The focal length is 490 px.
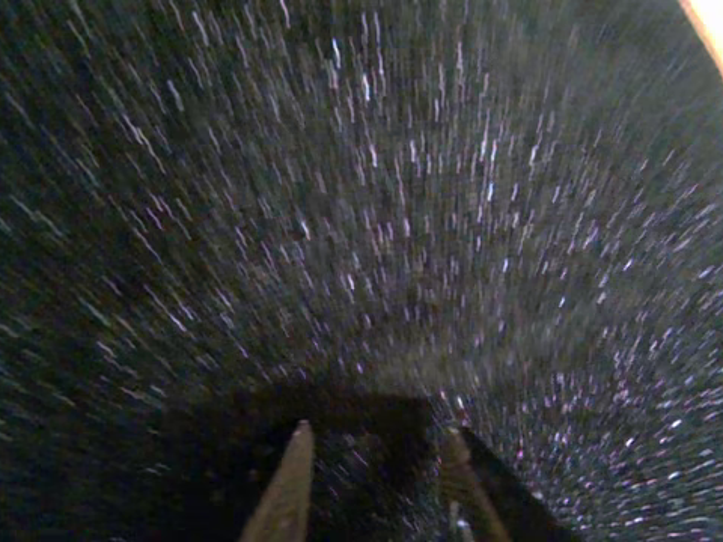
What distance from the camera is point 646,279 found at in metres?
0.139

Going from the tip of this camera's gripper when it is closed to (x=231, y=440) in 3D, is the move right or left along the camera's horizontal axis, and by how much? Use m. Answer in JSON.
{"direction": "left", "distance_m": 0.029}

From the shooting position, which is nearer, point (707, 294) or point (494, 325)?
point (494, 325)

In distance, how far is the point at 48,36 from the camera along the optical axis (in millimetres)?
96

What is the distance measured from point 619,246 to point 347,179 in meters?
0.083

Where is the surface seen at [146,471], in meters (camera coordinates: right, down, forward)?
(-0.042, 0.039, 0.096)

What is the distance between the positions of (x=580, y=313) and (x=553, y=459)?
0.129 feet

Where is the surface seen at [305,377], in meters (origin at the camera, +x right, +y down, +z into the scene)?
(-0.012, 0.023, 0.107)

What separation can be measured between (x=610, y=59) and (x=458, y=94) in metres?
0.054

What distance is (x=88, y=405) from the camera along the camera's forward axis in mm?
94

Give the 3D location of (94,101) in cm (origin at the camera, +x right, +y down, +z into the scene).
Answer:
(-5.3, -3.3, 9.8)

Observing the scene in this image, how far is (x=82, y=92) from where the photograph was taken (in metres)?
0.097

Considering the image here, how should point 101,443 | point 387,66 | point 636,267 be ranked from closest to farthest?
1. point 101,443
2. point 387,66
3. point 636,267

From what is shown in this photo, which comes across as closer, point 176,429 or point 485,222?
point 176,429

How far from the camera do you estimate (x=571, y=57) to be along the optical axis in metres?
0.134

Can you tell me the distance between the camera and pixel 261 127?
10.7 cm

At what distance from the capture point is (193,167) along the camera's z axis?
0.336ft

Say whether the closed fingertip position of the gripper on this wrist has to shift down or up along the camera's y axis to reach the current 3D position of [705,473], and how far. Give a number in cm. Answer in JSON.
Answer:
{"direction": "down", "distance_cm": 2.7}

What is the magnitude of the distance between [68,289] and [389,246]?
0.066 metres

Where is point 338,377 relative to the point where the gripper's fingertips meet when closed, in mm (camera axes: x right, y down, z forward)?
(-8, -10, 14)

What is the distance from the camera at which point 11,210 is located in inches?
3.65

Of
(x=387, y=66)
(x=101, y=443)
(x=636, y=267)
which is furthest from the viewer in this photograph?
(x=636, y=267)

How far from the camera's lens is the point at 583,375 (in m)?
0.129

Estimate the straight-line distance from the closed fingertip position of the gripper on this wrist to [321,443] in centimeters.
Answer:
1.6

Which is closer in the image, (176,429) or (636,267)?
(176,429)

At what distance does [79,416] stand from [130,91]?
64 millimetres

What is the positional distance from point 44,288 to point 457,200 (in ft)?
0.295
